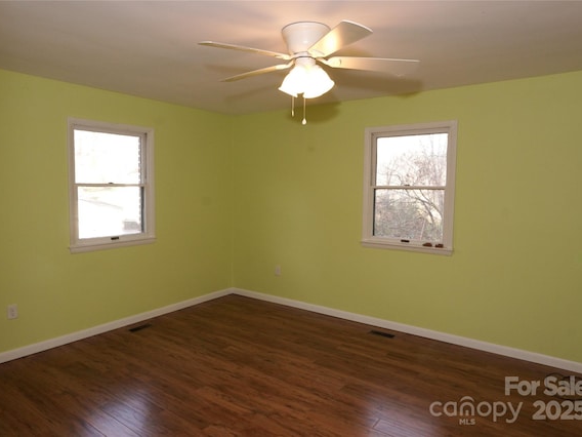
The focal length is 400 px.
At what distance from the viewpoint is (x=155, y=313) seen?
173 inches

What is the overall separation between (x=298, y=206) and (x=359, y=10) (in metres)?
2.84

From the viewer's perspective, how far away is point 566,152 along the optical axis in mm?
3202

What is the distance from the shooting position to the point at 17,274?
3.26 m

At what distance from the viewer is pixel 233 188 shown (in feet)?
17.5

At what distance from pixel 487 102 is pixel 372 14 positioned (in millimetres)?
1881

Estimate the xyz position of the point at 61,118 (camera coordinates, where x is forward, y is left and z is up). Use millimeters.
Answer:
(3486, 2047, 893)

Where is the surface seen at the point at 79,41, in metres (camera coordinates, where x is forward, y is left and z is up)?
(2.52, 1.37, 1.14)

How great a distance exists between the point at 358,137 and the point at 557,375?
2.74m

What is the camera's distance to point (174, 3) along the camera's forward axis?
1994 millimetres

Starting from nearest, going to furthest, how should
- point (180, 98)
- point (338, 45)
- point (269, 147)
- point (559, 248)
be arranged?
point (338, 45) → point (559, 248) → point (180, 98) → point (269, 147)

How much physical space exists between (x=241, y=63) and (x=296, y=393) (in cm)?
245

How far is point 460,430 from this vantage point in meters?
2.44

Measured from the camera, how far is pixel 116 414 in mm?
2522

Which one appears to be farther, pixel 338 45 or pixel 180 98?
pixel 180 98

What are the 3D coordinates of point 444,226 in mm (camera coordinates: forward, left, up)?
(3800, -1458, -73)

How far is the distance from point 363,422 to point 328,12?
2.41m

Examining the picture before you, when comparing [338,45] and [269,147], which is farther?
[269,147]

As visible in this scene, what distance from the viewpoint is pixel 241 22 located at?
7.25ft

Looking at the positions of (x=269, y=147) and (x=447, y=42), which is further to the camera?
(x=269, y=147)

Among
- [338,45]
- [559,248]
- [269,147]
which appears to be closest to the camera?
[338,45]

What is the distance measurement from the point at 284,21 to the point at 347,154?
2272mm

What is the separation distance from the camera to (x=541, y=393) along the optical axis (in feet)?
9.53
